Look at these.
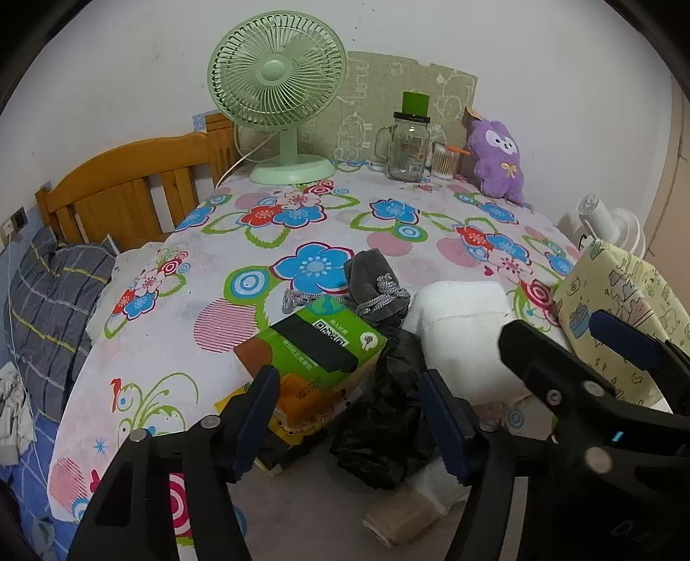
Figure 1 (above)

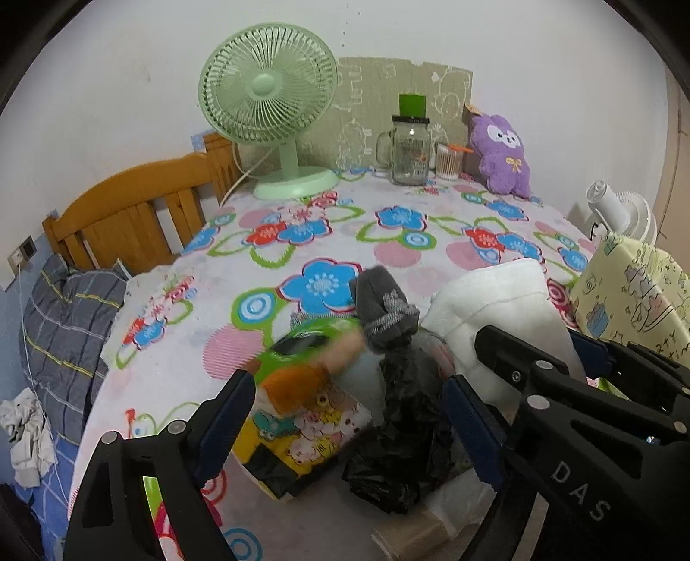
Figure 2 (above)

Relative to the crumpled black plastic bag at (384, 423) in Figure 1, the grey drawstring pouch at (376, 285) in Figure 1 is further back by 2.4 in.
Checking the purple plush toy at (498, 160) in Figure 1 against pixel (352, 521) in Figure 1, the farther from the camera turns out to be the purple plush toy at (498, 160) in Figure 1.
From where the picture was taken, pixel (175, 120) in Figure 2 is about 17.1 in away.
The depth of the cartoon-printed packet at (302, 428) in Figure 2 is 5.2 in.
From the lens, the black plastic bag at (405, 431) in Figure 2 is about 4.7 in away.
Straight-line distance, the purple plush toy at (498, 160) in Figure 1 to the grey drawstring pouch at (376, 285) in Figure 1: 19.8 in.
